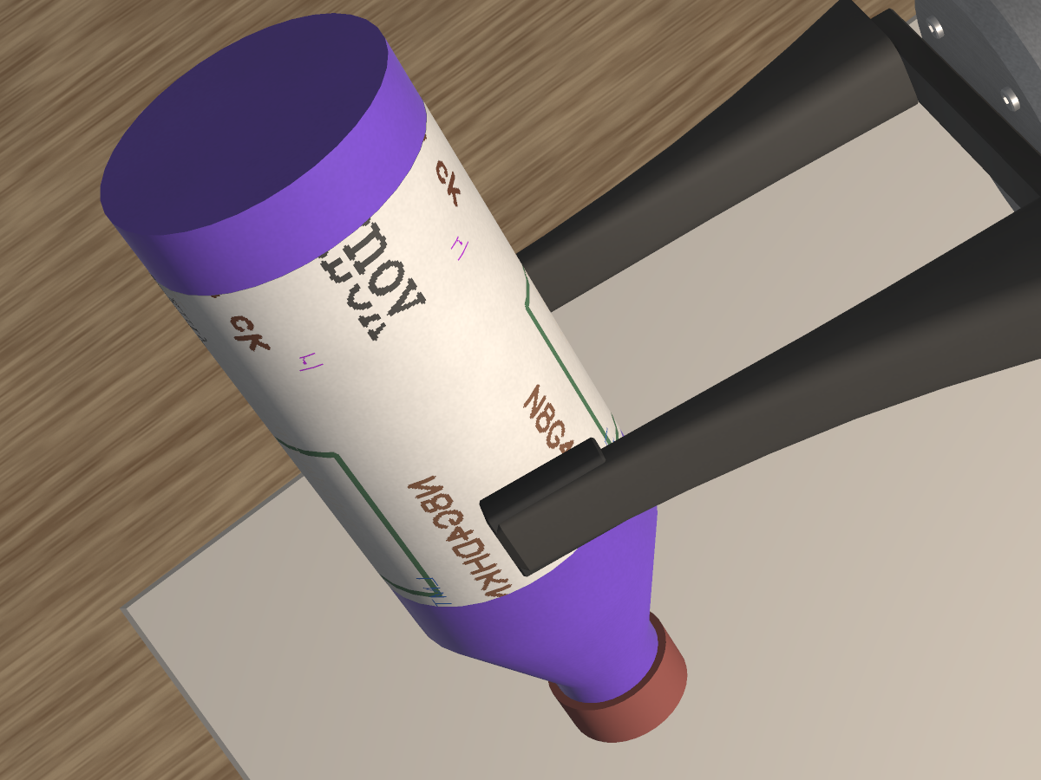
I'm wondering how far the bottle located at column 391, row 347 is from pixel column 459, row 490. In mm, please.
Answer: 37 millimeters
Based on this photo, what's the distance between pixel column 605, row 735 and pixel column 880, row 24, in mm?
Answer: 172 millimeters
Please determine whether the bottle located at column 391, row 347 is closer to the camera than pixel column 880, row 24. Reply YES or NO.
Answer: YES
